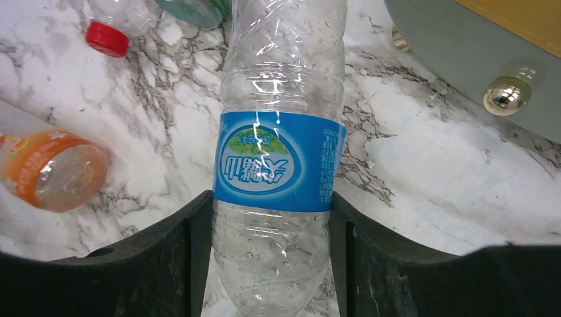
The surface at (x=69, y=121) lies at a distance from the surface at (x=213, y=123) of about 15.4 cm.
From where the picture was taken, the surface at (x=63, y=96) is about 28.9 cm away.
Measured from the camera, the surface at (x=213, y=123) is 26.1 cm away.
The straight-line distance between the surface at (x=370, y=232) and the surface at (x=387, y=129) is 16.7 cm.
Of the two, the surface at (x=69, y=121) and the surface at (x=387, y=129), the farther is the surface at (x=69, y=121).
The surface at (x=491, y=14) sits 13.8 cm from the camera.
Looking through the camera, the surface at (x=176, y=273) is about 9.1 cm away.
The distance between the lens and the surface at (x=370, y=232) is 8.9 cm.
